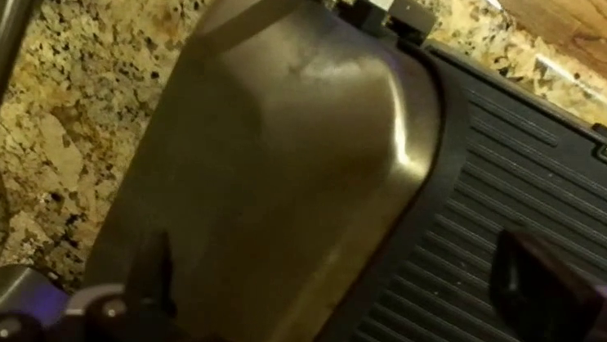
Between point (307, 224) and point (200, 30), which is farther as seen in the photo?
point (200, 30)

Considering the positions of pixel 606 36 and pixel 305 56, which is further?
pixel 606 36

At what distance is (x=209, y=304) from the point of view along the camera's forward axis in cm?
27.8

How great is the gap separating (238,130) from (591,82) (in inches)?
13.77

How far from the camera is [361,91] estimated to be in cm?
24.0

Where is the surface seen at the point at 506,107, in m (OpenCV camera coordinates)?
(0.134, -0.042, 0.429)

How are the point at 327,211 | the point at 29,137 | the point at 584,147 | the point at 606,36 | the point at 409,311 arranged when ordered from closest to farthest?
the point at 327,211
the point at 584,147
the point at 409,311
the point at 29,137
the point at 606,36

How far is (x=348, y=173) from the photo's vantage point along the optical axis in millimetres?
235

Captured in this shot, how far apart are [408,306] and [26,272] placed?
363mm

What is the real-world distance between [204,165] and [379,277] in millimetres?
106

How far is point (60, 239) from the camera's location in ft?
1.842

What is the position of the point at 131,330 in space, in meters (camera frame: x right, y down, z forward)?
(-0.031, 0.028, 0.103)

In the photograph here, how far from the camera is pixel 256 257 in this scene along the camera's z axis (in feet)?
0.854

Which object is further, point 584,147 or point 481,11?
point 481,11

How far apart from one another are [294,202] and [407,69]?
0.068 meters

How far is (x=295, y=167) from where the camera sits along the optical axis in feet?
0.826

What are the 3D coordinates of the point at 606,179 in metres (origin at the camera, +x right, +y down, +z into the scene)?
(0.203, 0.007, 0.441)

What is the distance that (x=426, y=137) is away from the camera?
0.753ft

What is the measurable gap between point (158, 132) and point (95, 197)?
23.6cm

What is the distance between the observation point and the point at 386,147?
22.7cm

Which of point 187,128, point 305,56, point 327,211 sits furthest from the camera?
point 187,128

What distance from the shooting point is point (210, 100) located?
12.01 inches

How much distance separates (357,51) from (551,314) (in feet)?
0.463
